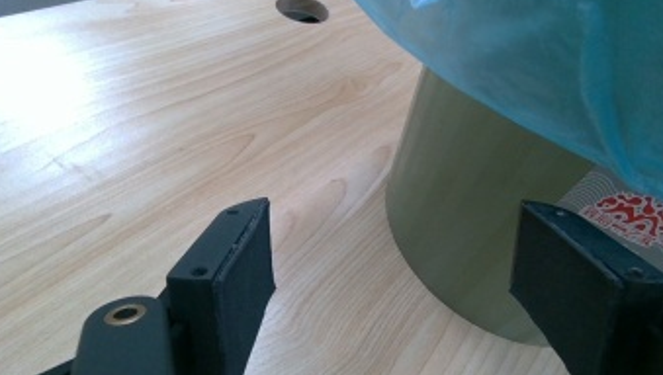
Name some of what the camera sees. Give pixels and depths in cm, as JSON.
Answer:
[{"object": "hanging bag", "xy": [605, 67], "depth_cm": 11.1}]

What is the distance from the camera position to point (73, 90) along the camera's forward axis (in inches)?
10.80

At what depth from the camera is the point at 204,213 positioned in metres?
0.234

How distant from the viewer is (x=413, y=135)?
0.695ft

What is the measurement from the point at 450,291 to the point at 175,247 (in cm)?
14.3

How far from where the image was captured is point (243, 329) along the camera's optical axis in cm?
8.3

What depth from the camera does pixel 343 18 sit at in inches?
15.90

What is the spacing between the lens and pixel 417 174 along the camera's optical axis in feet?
0.686

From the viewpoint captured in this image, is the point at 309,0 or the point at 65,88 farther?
the point at 309,0

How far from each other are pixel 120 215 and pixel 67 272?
3.6 cm

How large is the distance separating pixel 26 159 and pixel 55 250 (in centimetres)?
6.3

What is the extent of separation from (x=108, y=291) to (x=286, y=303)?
81 mm

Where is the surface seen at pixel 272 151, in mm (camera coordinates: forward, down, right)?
(274, -23, -37)

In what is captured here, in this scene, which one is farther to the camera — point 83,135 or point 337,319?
point 83,135

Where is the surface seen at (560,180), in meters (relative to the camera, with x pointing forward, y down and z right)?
(0.145, -0.002, 0.081)

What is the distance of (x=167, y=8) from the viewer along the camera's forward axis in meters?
0.355

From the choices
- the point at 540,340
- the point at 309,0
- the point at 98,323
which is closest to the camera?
the point at 98,323

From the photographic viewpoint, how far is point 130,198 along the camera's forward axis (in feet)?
0.758
